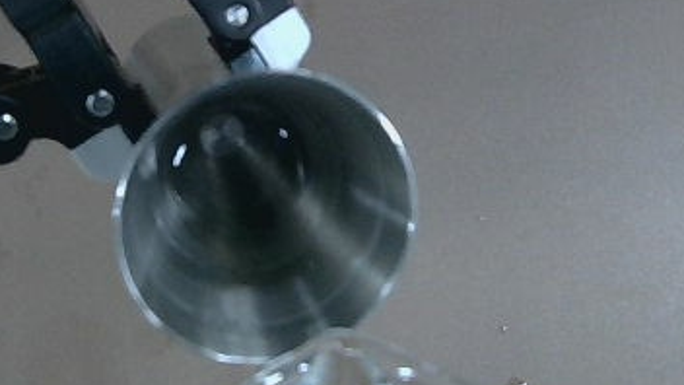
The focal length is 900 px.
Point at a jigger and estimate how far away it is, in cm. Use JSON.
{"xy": [265, 199], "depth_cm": 17.2}
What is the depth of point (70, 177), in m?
0.382
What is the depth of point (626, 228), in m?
0.414
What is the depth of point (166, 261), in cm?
14.7
